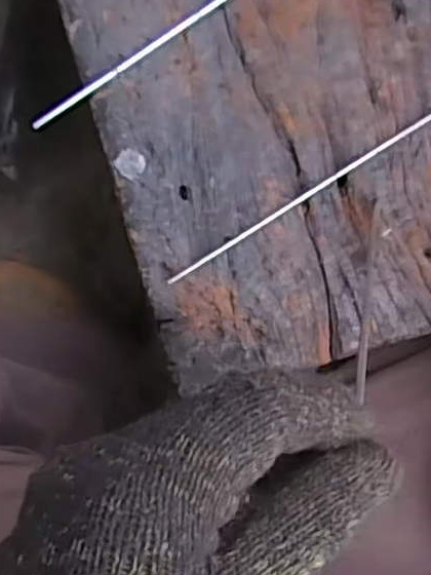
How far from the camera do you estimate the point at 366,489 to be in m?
0.187

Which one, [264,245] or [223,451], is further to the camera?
[264,245]

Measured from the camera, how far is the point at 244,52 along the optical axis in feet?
1.336

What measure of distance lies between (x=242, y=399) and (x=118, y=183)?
245 millimetres

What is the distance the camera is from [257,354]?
15.14 inches

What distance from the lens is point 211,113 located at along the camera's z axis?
40.4 cm

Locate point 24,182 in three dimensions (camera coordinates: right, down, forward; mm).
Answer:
(-203, -104, 767)

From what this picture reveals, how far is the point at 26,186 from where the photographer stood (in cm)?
76.5

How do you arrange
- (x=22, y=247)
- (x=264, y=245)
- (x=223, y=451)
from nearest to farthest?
(x=223, y=451)
(x=264, y=245)
(x=22, y=247)

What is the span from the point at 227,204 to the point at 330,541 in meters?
0.246

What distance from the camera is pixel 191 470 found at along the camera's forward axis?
0.164 metres

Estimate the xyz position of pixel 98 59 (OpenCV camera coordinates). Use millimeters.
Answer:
(-63, -119, 403)

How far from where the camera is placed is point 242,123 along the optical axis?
403 mm

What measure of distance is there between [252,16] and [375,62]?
72 millimetres

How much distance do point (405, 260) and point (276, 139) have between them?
0.328 ft

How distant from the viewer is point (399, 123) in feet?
1.328

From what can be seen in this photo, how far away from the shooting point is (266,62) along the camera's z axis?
40.7 centimetres

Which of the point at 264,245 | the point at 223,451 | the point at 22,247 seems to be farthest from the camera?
the point at 22,247

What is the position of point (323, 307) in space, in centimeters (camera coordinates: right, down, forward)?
(6.3, 1.4, 39.0)

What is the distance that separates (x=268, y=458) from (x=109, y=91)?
28.0cm

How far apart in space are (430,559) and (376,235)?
19.6cm

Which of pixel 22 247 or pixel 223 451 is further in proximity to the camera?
pixel 22 247
